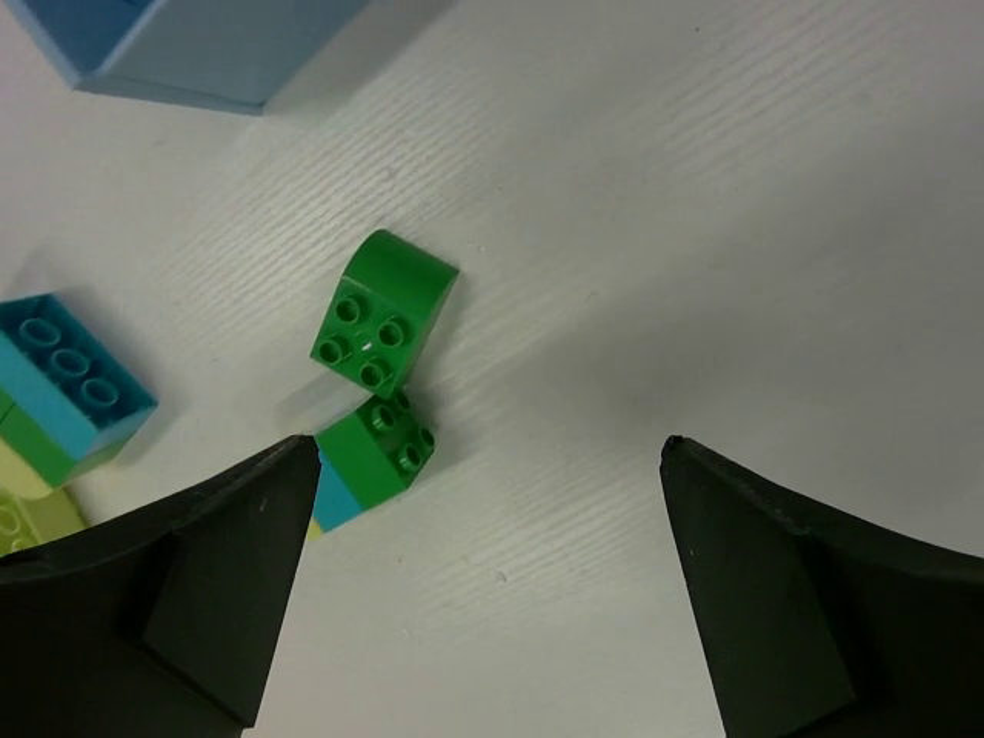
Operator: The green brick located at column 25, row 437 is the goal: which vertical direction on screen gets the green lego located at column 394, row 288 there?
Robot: down
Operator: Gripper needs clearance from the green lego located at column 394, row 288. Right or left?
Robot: right
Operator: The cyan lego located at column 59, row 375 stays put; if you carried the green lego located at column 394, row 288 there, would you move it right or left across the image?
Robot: left
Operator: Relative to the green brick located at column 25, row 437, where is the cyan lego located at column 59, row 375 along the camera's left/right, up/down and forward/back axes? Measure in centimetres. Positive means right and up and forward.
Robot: 1.6, 2.3, -0.4
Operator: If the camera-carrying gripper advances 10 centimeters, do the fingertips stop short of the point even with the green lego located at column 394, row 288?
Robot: No.
